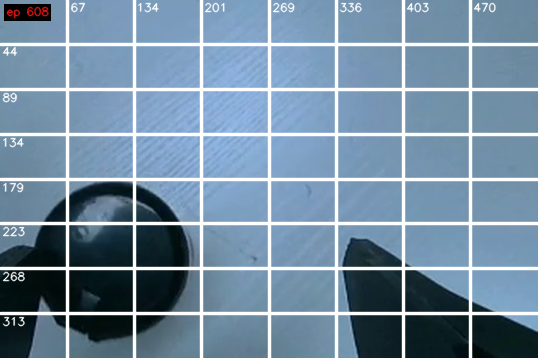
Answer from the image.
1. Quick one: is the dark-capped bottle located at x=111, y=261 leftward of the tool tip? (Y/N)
Y.
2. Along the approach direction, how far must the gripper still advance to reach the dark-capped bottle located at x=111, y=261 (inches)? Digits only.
0.2
